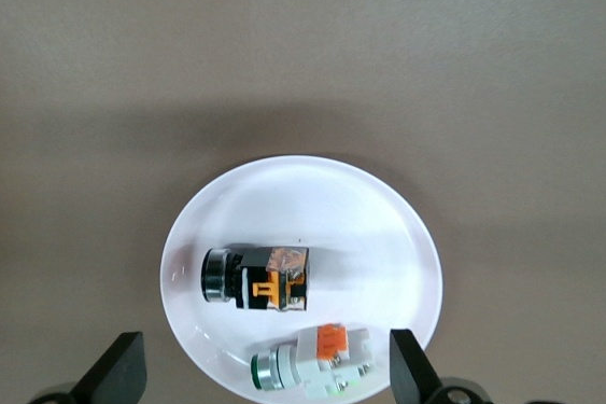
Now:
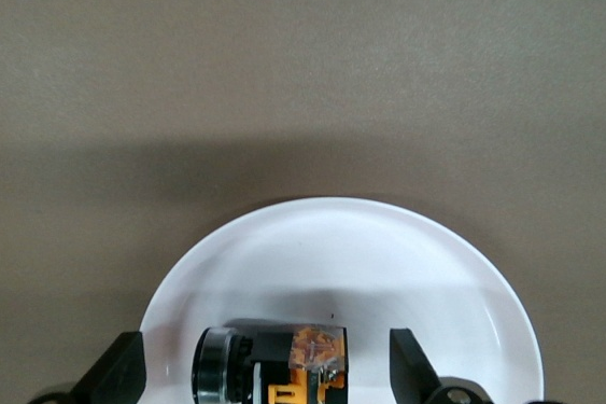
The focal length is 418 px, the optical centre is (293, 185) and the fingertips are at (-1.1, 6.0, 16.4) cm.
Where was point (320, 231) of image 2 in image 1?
[291, 180]
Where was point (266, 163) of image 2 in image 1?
[250, 130]
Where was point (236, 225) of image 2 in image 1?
[228, 176]
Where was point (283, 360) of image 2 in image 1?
[262, 266]
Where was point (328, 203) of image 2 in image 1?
[295, 159]
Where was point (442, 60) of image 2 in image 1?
[395, 43]
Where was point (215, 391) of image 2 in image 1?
[217, 289]
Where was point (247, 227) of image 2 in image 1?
[236, 178]
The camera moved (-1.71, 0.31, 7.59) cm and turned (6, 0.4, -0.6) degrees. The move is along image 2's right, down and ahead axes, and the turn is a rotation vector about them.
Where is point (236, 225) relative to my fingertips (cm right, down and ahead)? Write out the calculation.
Match in image 1: (228, 176)
Lens distortion: small
With the camera's turn undone = (228, 176) rotated by (-6, -0.4, 0.6) degrees = (225, 219)
Disparity in x = 225 − 236 = -11 px
Pixels from centre = 225 − 293 = -68 px
Depth = (focal length × move right − pixels from centre × move ahead) / disparity = (418 × (-1.71) − (-68) × 7.59) / (-11) = (-714.78 − (-516.12)) / (-11) = -198.66 / (-11) = 18.1 cm
Right of the camera = (x − centre x) × depth / focal length = (236 − 293) × 18.1 / 418 = -2.5 cm
Down from the camera = (y − centre y) × depth / focal length = (225 − 185) × 18.1 / 418 = 1.7 cm
Offset = (right, down, depth) − fingertips = (-2.5, 1.7, 18.1) − (-1.1, 6.0, 16.4) = (-1.4, -4.3, 1.7) cm
Between the fingers? no
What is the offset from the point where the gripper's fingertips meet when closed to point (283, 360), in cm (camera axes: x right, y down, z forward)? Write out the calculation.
Match in image 1: (262, 266)
Lens distortion: small
With the camera's turn undone = (262, 266) rotated by (-6, -0.4, 0.6) degrees = (257, 312)
Disparity in y = 312 − 360 = -48 px
Pixels from centre = 312 − 185 = 127 px
Depth = (focal length × move down − pixels from centre × move ahead) / disparity = (418 × 0.31 − 127 × 7.59) / (-48) = (129.58 − 963.93) / (-48) = -834.35 / (-48) = 17.4 cm
Right of the camera = (x − centre x) × depth / focal length = (283 − 293) × 17.4 / 418 = -0.4 cm
Down from the camera = (y − centre y) × depth / focal length = (360 − 185) × 17.4 / 418 = 7.3 cm
Offset = (right, down, depth) − fingertips = (-0.4, 7.3, 17.4) − (-1.1, 6.0, 16.4) = (0.7, 1.3, 1.0) cm
Between the fingers? maybe
